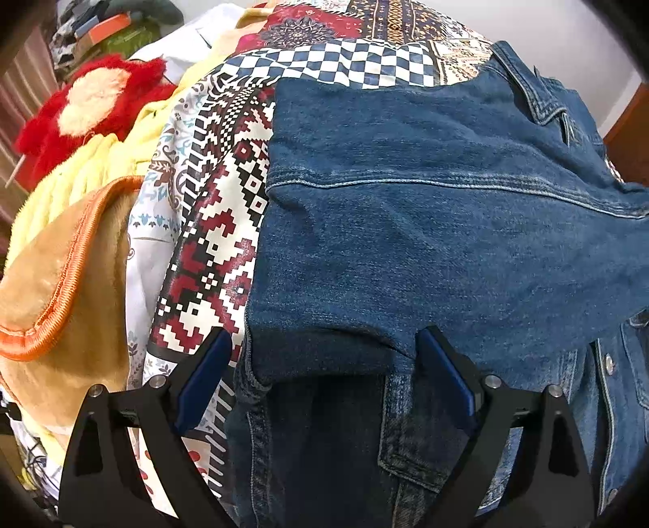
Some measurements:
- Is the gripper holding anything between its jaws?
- No, nothing is gripped between the jaws.
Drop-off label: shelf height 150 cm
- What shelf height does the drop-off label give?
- 150 cm
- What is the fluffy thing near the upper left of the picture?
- It is a fuzzy red item with a cream-coloured patch in the middle.
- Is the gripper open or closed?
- The gripper is open, with its two jaws spread apart.
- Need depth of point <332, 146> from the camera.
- Roughly 5.3 inches
